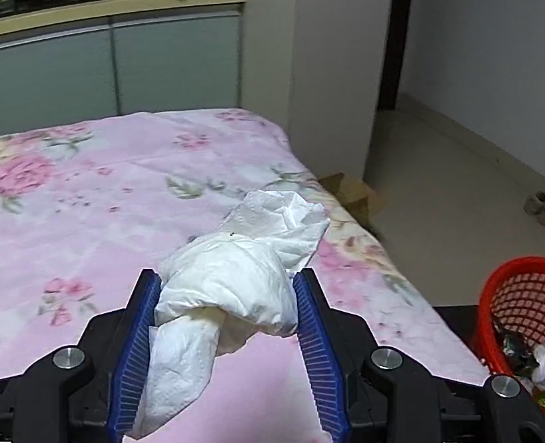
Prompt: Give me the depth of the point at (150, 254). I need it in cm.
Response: roughly 32 centimetres

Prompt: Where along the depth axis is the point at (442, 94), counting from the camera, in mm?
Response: roughly 2202 millimetres

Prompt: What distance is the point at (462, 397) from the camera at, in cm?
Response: roughly 7 centimetres

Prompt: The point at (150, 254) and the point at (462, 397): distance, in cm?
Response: roughly 29 centimetres

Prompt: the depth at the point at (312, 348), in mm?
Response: roughly 97 millimetres

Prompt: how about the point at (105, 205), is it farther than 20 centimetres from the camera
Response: yes

